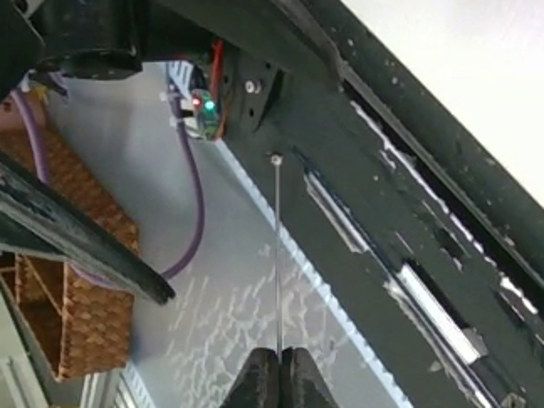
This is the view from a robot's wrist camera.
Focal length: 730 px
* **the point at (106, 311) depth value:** 75.2 cm
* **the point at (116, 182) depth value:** 77.2 cm
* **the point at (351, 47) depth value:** 44.1 cm
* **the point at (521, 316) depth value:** 35.9 cm
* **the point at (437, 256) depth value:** 40.3 cm
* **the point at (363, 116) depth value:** 43.8 cm
